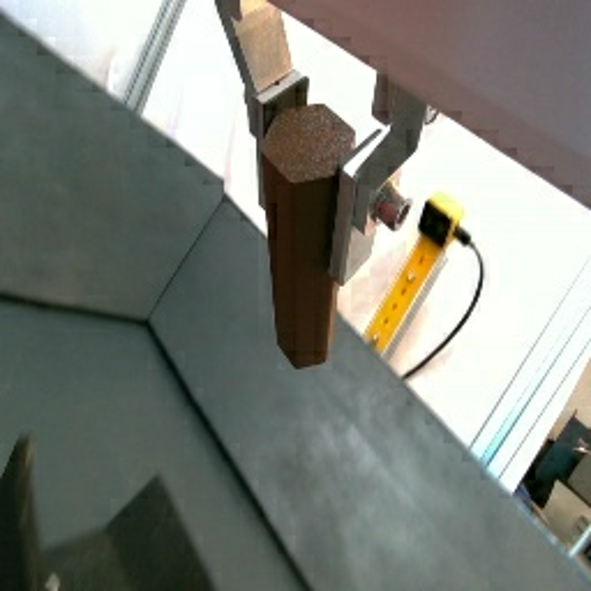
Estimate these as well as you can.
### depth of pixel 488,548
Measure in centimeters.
33.9 cm

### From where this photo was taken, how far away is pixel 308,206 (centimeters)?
11.9 cm

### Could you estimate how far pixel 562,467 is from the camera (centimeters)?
286.8 cm

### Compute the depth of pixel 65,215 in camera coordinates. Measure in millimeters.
382 mm

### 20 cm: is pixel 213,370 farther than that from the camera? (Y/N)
Y

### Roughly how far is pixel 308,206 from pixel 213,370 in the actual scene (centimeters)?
33.4 cm

